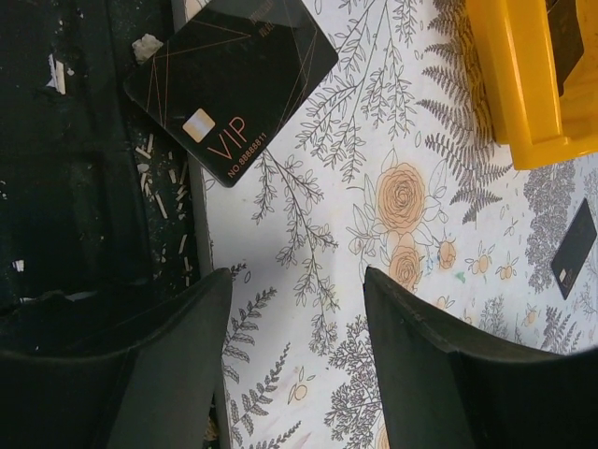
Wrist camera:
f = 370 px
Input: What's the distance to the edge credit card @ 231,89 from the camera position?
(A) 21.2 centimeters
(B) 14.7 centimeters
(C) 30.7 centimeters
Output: B
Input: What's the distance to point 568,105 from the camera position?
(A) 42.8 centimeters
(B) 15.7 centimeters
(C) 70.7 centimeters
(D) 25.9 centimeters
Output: D
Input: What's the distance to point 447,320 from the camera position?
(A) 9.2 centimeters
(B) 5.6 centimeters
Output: A
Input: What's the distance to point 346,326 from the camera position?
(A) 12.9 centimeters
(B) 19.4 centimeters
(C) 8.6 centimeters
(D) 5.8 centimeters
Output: B
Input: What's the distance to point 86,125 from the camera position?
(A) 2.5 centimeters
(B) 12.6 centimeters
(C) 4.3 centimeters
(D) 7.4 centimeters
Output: B
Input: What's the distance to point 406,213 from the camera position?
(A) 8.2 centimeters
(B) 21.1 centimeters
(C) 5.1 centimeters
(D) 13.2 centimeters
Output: B
